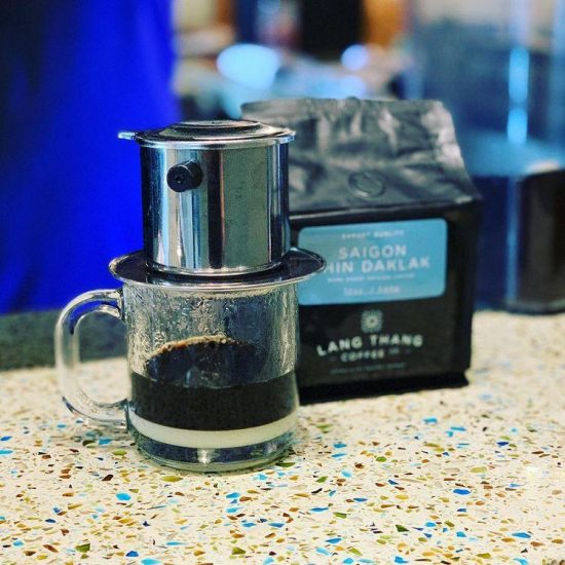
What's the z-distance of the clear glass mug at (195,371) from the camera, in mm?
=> 668 millimeters
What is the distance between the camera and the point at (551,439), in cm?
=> 71.0 centimeters
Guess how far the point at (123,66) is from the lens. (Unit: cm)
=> 92.6 centimeters
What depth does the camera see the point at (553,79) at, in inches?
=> 37.9 inches
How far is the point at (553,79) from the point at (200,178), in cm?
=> 39.2 centimeters
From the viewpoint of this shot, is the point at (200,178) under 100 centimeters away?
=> yes
